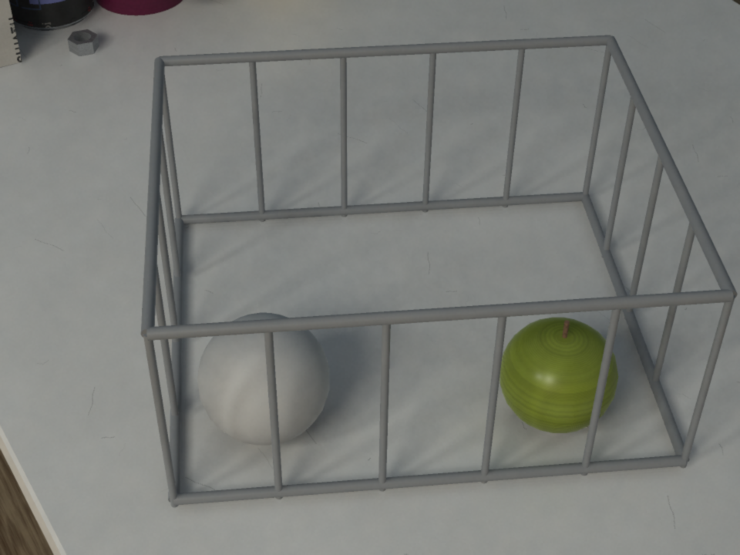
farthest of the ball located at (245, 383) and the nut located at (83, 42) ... the nut
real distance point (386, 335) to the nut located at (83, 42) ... 46.7 cm
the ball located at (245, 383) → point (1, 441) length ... 15.0 cm
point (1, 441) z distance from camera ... 64.2 cm
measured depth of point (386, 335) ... 53.3 cm
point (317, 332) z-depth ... 68.9 cm
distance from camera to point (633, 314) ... 69.3 cm
